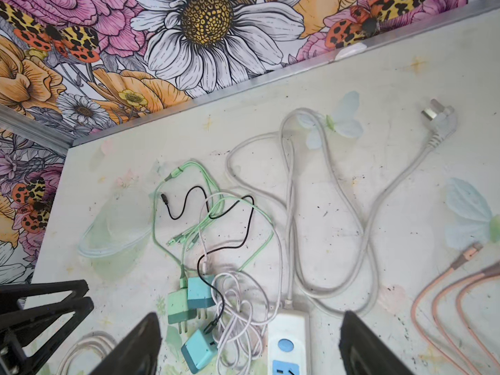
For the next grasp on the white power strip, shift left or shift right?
right
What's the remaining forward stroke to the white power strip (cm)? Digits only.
11.0
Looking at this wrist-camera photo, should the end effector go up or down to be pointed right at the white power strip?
down
